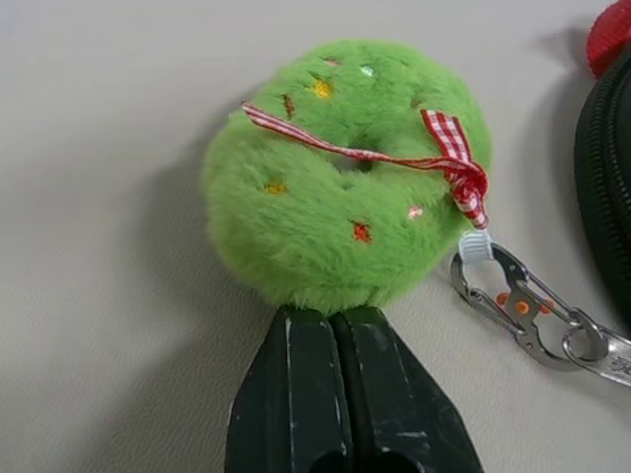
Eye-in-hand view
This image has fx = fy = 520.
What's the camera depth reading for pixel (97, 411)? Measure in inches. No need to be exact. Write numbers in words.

Four inches.

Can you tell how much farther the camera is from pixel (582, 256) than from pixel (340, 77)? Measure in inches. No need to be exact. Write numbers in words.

One inch.

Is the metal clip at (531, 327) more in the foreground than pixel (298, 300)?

Nope.

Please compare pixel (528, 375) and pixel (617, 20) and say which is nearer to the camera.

Pixel (528, 375).

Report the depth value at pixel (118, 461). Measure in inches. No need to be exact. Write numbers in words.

Three inches.

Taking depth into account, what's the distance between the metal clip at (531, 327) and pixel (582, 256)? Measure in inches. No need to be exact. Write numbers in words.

One inch.

